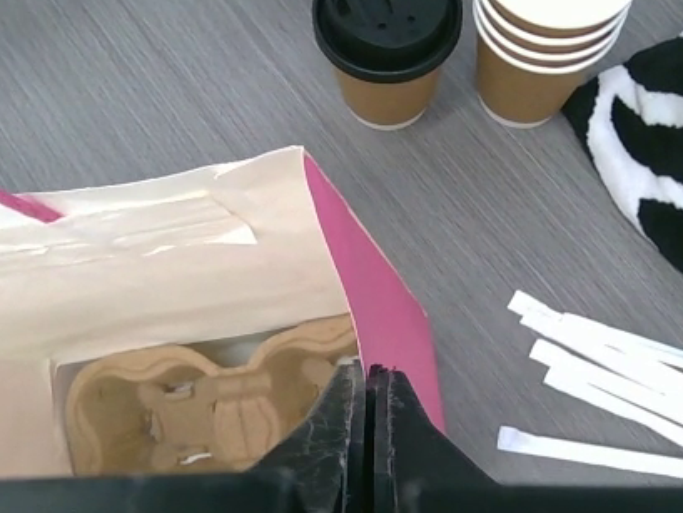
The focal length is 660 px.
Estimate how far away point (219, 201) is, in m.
0.161
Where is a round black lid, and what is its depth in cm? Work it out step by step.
Position in the image: (386, 4)
Edge pixels: (314, 13), (461, 13)
Apparent size = 461 - 314 = 147 px
True size ≈ 8.6 cm
Depth = focal length * true size / apparent size = 660 * 8.6 / 147 = 38.6 cm
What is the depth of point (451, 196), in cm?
45.4
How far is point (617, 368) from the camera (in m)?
0.421
